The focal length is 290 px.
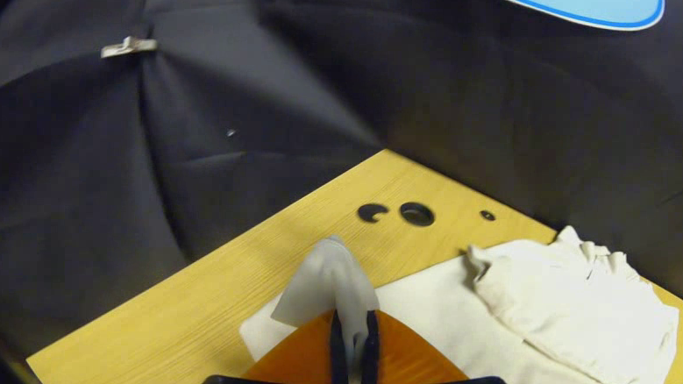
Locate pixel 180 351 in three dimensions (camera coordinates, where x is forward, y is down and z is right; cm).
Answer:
(19.4, 17.1, -15.7)

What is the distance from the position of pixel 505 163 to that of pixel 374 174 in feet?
0.706

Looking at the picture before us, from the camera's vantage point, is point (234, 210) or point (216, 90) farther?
point (234, 210)

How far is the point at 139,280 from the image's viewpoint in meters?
0.568

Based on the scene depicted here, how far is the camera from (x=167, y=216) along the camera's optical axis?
22.26 inches

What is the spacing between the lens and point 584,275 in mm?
276

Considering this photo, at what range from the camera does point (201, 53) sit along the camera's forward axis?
401 millimetres

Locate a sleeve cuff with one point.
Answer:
(328, 280)

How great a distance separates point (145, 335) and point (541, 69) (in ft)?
1.710

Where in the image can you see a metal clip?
(128, 48)

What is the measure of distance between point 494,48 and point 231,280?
1.347 ft

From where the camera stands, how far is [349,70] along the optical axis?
15.19 inches

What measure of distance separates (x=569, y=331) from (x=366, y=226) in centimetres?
31.5

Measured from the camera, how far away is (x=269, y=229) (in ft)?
1.139

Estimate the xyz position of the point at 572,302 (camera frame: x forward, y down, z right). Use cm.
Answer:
(24.2, 16.5, 29.5)

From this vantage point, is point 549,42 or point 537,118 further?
point 537,118

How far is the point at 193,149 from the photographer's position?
50.0 centimetres

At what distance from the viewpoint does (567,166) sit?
0.269m
